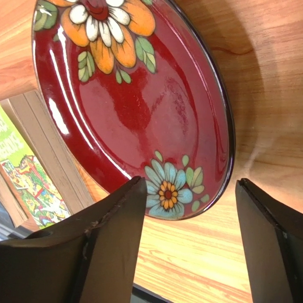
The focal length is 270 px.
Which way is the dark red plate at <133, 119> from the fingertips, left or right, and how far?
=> Left 3.6 centimeters
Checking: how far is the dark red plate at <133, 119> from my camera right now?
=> ~17.6 centimeters
